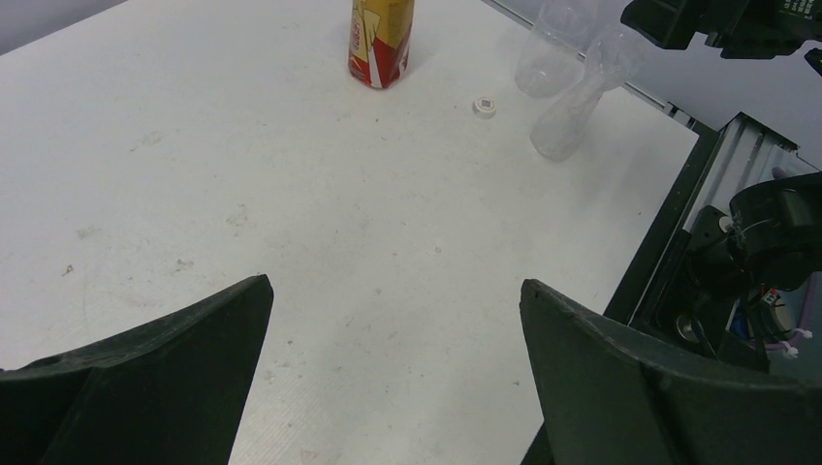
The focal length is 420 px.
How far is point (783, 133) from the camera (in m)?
0.601
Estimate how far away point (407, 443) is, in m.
0.355
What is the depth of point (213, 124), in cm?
47.4
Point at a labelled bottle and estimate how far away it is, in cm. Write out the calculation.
Pixel: (384, 62)
Opposite edges: (349, 40), (408, 45)
Apparent size = √((408 − 349)² + (45 − 40)²) = 59 px
Physical size ≈ 7.0 cm
Distance from the camera = focal length × physical size / apparent size = 420 × 7.0 / 59 = 49.8 cm
